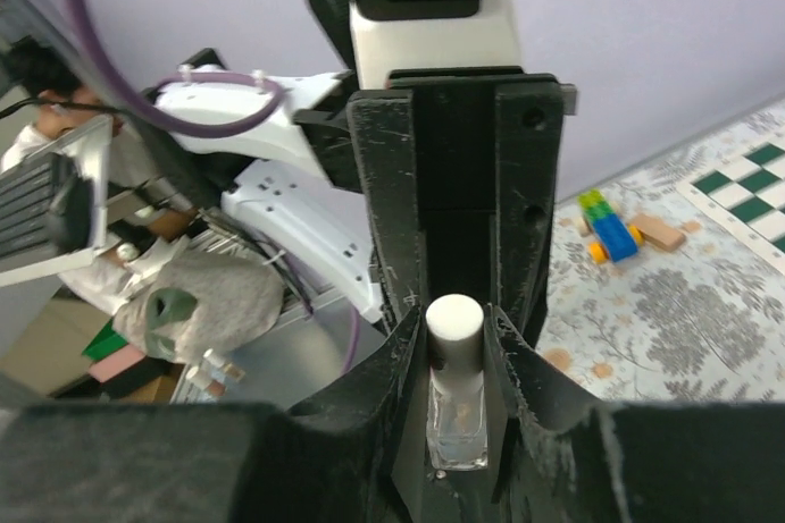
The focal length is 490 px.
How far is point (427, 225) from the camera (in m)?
0.195
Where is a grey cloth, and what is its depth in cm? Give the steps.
Position in the image: (208, 306)
Opposite edges: (163, 268), (239, 346)
Size in pixels = √((239 − 163)² + (346 − 268)²) = 109 px
Real size ≈ 17.7 cm
Distance = focal length × real size / size in pixels = 490 × 17.7 / 109 = 79.6 cm
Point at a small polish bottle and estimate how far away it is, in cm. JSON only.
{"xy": [456, 313], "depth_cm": 13.0}
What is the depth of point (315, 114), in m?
0.305
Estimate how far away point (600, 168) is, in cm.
79.6
